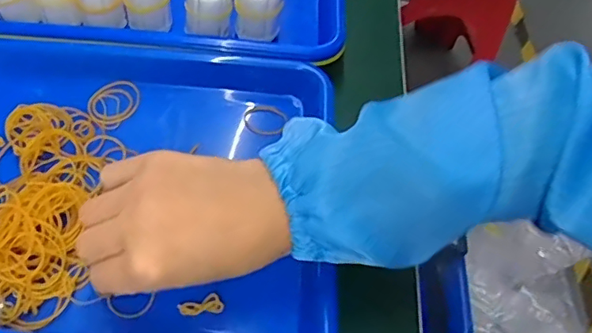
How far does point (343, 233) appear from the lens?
0.945ft

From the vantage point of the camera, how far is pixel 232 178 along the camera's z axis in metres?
0.31

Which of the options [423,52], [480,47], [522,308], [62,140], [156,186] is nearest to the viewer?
[156,186]

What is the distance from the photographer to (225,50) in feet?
1.42

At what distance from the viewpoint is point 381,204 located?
0.947 ft

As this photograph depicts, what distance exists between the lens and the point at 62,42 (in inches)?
16.95

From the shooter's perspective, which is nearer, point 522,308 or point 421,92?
point 421,92

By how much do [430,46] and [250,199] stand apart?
4.230ft

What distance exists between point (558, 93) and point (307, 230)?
14.9 centimetres

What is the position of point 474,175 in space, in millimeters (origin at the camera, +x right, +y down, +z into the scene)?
(89, 3, 296)

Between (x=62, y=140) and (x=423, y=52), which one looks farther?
(x=423, y=52)

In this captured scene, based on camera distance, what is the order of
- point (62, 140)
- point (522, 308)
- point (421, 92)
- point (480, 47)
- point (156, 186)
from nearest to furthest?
point (156, 186) → point (421, 92) → point (62, 140) → point (522, 308) → point (480, 47)

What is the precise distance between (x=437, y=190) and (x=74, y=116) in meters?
0.28

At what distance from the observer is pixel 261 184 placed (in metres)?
0.31

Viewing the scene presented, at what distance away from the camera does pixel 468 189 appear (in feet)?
0.97

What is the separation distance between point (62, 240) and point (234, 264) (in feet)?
0.42

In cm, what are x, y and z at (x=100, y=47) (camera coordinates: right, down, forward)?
(-16.8, -10.2, 43.3)

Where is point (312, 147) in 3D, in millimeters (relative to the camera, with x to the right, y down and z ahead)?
(8, -10, 287)

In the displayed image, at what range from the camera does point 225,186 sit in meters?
0.30

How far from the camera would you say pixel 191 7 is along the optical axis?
426 millimetres

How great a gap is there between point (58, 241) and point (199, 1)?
0.21 m

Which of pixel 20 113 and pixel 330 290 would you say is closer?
pixel 330 290

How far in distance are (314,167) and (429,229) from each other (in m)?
0.07
